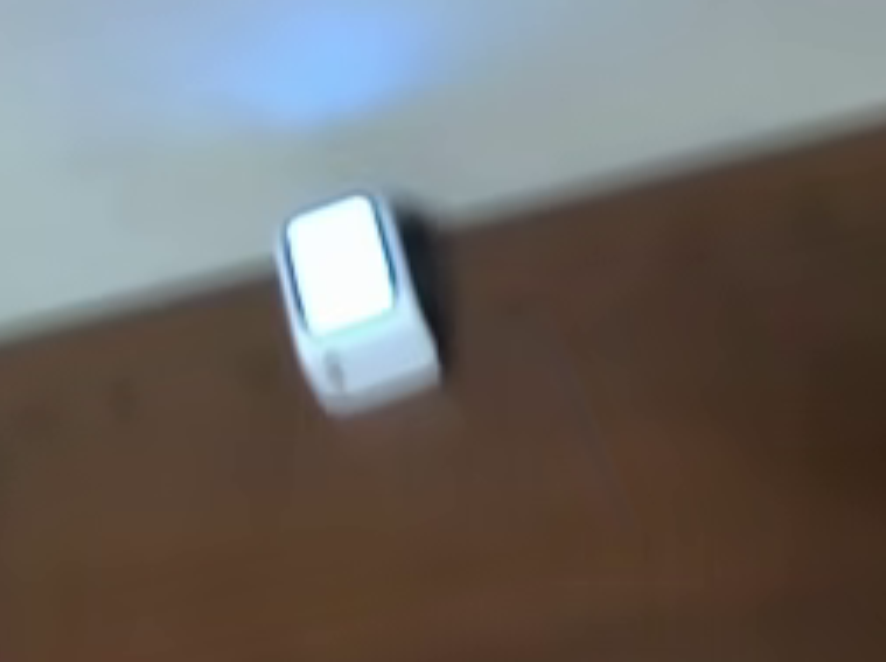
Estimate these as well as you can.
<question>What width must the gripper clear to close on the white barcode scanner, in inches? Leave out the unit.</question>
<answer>3.4</answer>
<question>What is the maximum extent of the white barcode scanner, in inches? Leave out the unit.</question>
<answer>5.7</answer>
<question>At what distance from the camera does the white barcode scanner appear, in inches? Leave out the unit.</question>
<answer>30.5</answer>
